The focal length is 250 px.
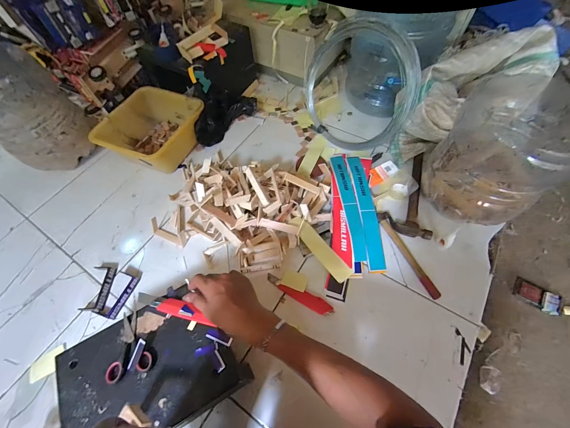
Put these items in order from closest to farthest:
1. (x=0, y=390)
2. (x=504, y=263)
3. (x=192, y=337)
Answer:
(x=192, y=337) → (x=0, y=390) → (x=504, y=263)

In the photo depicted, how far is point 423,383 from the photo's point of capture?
0.506 metres

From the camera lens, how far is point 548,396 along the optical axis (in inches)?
22.53

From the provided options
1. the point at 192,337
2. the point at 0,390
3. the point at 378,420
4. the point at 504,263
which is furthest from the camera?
the point at 504,263

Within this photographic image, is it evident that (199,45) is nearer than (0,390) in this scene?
No

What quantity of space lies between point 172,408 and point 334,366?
274 mm

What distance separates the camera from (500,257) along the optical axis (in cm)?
72.0

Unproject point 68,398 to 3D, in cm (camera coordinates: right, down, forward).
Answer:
(-35.6, 30.3, 41.6)

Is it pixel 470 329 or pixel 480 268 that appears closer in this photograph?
pixel 470 329

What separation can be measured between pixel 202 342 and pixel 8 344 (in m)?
0.529

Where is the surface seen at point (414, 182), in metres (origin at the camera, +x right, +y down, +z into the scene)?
(0.357, -0.087, 0.699)

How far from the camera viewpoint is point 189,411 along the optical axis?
39.9 cm

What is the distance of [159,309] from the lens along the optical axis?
468 millimetres

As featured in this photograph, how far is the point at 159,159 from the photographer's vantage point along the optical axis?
2.434 feet

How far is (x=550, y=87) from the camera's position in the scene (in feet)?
3.941

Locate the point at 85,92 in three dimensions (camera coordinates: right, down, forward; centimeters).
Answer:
(-60.3, -36.7, 76.4)

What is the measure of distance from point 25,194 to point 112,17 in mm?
606

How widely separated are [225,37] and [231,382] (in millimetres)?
894

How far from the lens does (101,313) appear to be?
607mm

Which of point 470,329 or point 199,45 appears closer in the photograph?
point 470,329

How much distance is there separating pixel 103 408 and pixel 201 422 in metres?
0.181

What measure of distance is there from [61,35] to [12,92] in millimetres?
213

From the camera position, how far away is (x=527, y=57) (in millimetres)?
706
